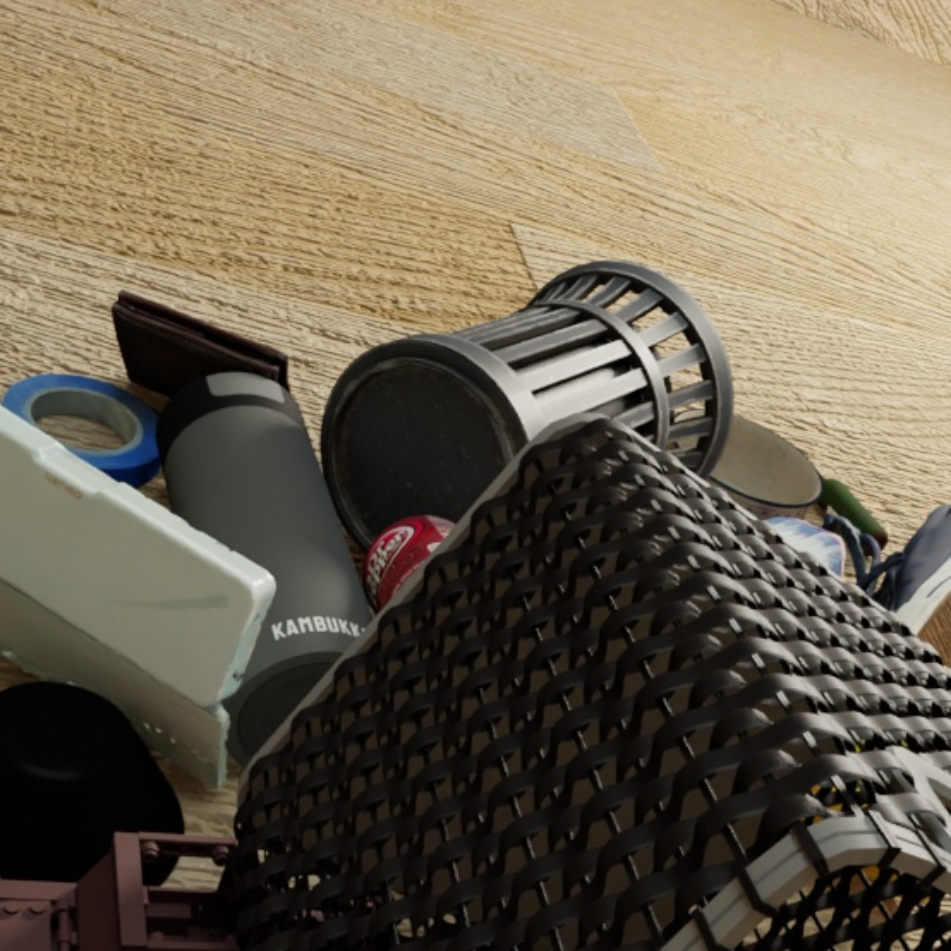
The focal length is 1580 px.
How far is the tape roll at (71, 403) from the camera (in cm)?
89.0
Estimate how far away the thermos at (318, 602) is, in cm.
80.6
